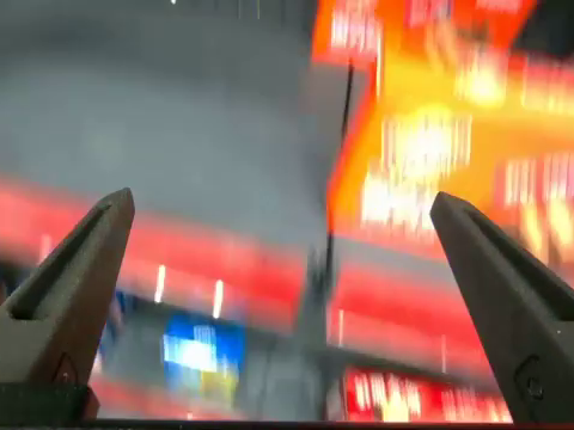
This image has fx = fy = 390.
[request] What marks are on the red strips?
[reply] There are short, bright white streaks on them.
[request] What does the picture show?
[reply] A blurry view between two dark gripper fingers of what looks like a grey shelf with red strips and brightly coloured orange, red and blue packages.
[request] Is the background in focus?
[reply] No, the background is very blurry.
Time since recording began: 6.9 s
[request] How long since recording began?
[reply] 6.9 seconds
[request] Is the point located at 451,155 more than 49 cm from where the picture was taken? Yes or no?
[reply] no
